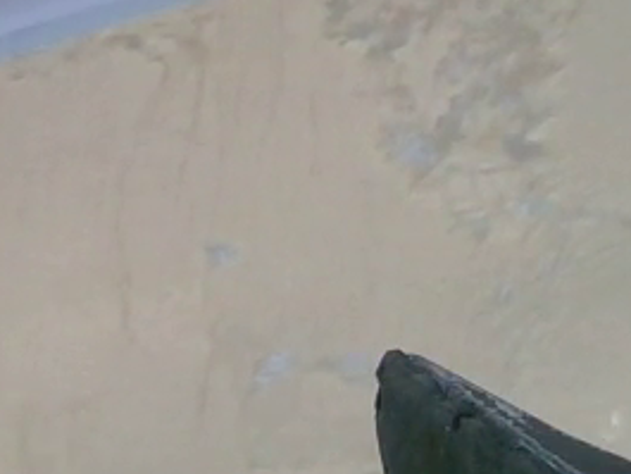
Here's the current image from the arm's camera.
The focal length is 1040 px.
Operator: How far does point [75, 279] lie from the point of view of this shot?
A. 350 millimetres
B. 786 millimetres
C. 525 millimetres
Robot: C
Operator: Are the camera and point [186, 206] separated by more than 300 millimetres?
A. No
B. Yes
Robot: B
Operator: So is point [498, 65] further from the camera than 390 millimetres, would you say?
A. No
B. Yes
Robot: B
